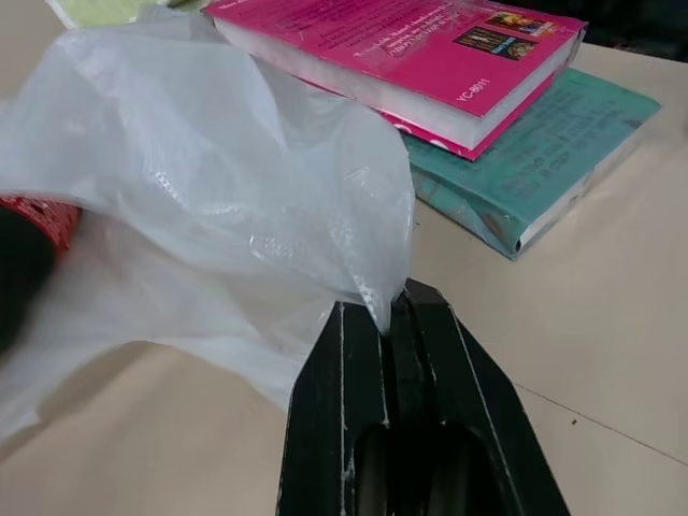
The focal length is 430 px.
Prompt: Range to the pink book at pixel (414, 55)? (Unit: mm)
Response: 268

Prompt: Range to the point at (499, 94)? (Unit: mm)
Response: 235

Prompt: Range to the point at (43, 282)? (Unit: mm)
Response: 211

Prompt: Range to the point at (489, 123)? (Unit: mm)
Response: 234

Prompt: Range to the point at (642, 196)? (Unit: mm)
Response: 253

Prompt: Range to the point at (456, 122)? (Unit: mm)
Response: 232

